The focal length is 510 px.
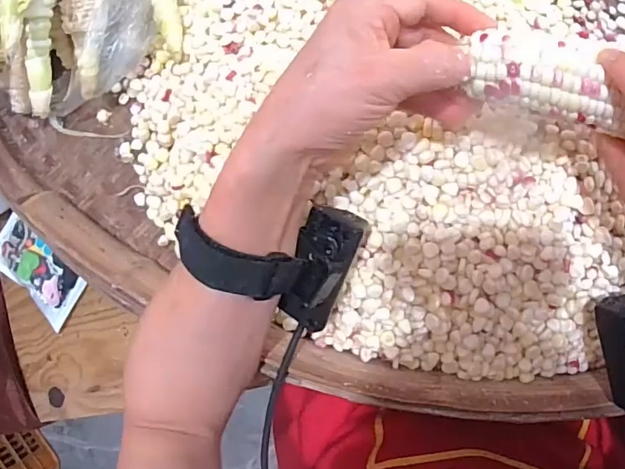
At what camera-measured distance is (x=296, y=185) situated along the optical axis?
0.238 metres

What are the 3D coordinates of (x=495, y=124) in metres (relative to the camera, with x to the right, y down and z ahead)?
(0.115, -0.071, 0.305)

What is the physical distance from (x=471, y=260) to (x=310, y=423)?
22.0cm

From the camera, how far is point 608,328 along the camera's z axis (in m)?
0.270

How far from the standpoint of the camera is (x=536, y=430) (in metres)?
0.399

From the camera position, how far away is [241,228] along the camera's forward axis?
241 millimetres

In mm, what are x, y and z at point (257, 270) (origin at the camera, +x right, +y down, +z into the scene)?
(-27, 18, 251)

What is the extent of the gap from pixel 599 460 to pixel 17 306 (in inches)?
22.86

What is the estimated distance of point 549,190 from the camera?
0.304 metres

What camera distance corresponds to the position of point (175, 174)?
1.201 ft

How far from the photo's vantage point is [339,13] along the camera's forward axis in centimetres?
21.5

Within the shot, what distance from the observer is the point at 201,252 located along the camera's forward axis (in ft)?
0.812

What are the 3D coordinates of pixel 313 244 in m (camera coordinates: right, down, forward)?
(0.001, 0.005, 0.278)

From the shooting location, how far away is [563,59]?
206 mm
